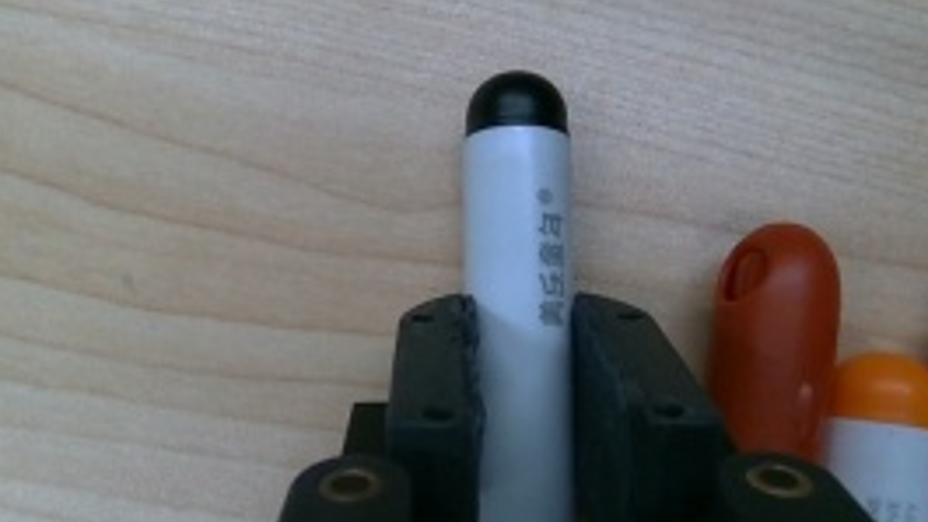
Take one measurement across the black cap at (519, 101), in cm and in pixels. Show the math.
Actual size ≈ 1.1 cm
Edges: (471, 101), (562, 101)
Apparent size = 562 − 471 = 91 px
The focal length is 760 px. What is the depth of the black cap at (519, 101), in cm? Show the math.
Depth = focal length × actual size / apparent size = 760 × 1.1 / 91 = 9.2 cm
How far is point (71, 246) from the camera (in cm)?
11.5
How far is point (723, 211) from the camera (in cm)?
11.5
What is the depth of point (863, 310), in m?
0.11
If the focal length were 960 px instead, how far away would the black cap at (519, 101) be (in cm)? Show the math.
Depth = focal length × actual size / apparent size = 960 × 1.1 / 91 = 11.6 cm
